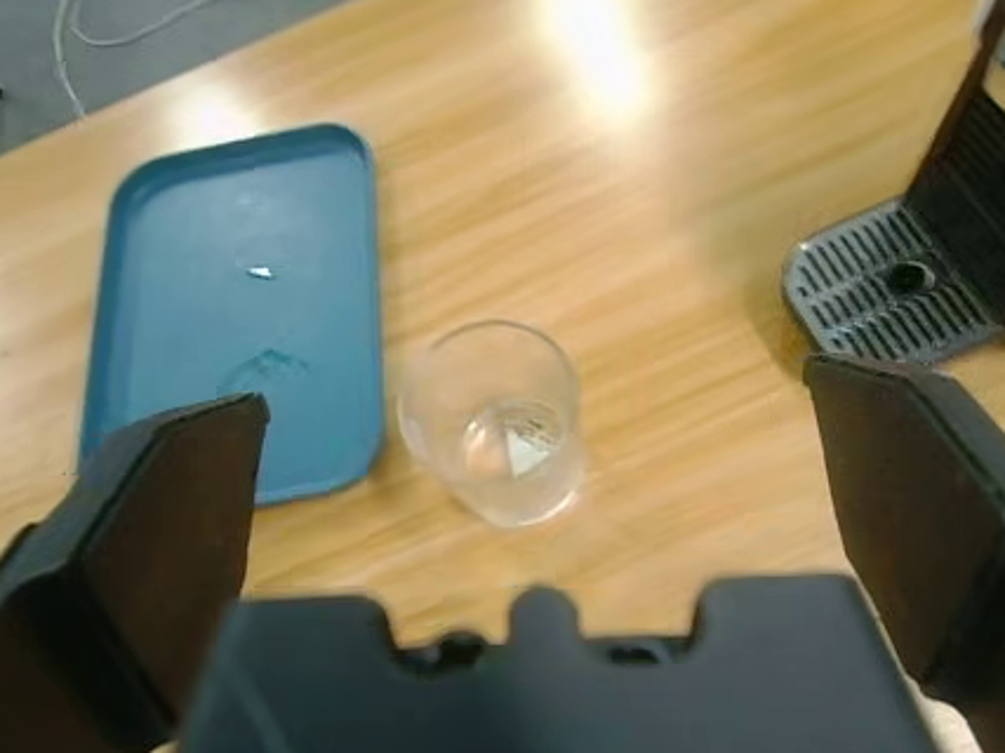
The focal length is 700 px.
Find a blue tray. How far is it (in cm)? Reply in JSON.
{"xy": [191, 328], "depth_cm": 40.5}
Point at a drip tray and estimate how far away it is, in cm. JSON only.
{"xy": [876, 292], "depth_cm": 32.4}
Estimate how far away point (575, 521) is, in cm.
33.5
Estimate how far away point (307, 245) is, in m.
0.41
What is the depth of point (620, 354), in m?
0.36
